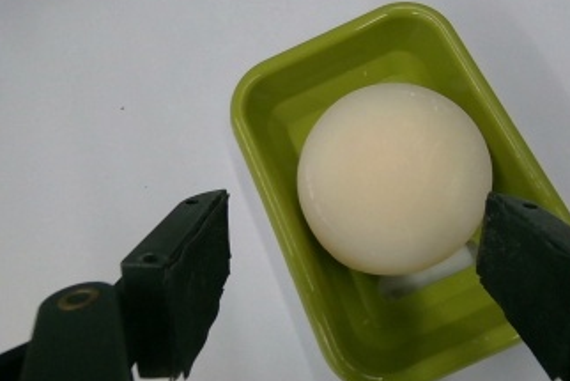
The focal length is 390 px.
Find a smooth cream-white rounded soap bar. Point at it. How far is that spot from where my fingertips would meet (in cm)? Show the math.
Where the fingertips would meet: at (346, 208), depth ≈ 11.2 cm
Smooth cream-white rounded soap bar: at (395, 163), depth ≈ 12.1 cm
Forward = object depth − fingertip depth = 12.1 − 11.2 = 0.9 cm
Right of the fingertips ≈ 1.6 cm
Down from the fingertips ≈ -1.3 cm
Distance = √(forward² + right² + down²) = √(0.9² + 1.6² + (-1.3)²) = 2.2 cm
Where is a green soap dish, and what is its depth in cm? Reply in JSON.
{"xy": [395, 342], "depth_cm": 13.6}
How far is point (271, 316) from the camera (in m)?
0.163
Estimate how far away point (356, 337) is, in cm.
13.9
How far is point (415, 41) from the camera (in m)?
0.157
